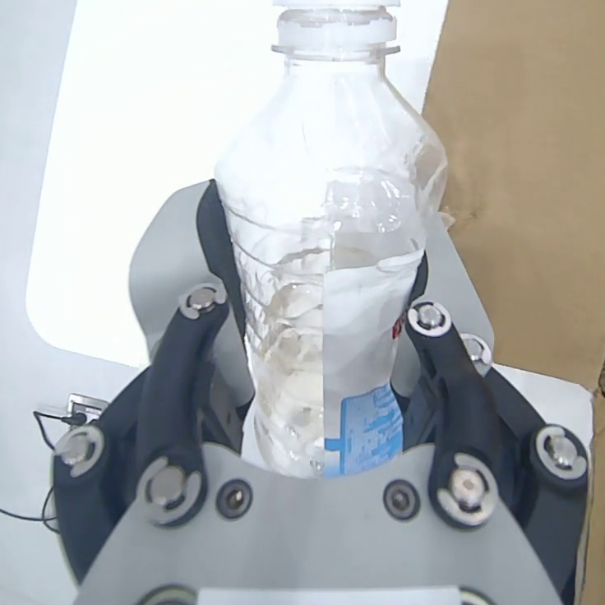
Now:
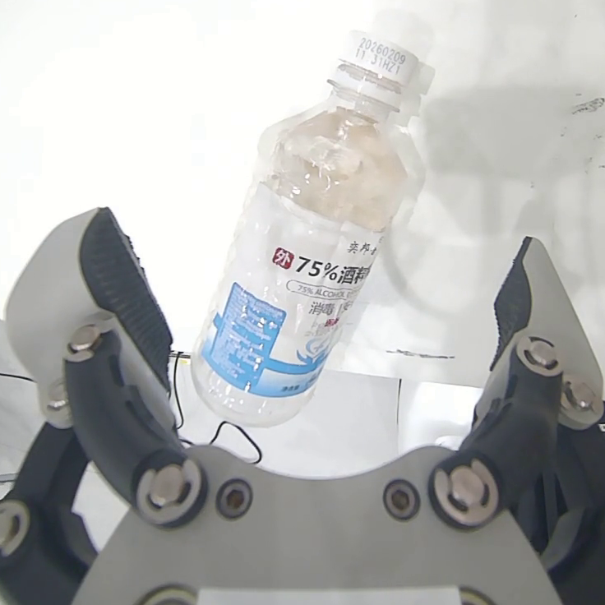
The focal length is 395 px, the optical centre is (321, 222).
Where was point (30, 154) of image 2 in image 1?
[135, 223]
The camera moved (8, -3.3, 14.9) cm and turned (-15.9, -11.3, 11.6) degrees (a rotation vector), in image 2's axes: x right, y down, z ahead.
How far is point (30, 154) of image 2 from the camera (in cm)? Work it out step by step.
In image 1: (135, 223)
Lens distortion: too large to triangulate
Depth ≈ 25.3 cm
